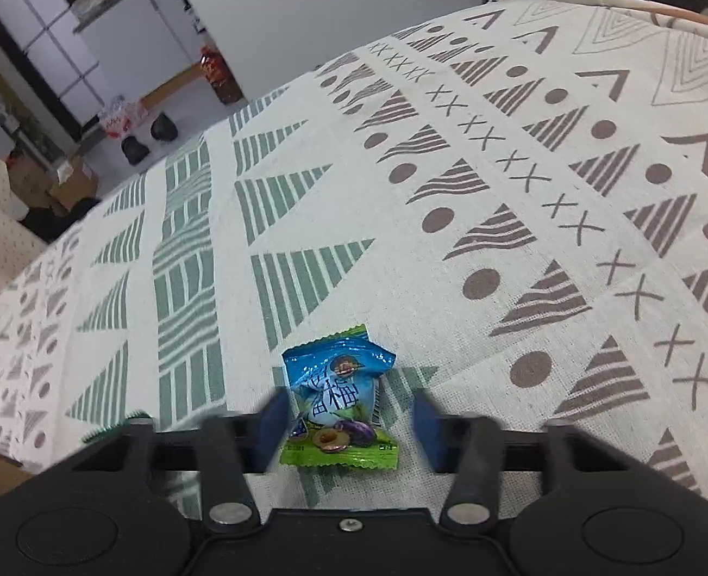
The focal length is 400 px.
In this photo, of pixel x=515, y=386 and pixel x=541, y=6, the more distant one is pixel x=541, y=6.
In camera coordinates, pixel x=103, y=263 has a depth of 337 millimeters.
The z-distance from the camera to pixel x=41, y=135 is 2280 millimeters.
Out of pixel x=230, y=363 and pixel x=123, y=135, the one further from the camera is pixel x=123, y=135.
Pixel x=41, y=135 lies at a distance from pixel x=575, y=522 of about 3540 millimeters.
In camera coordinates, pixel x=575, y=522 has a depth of 48 millimeters.
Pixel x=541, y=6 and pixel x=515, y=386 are 375 millimeters apart.
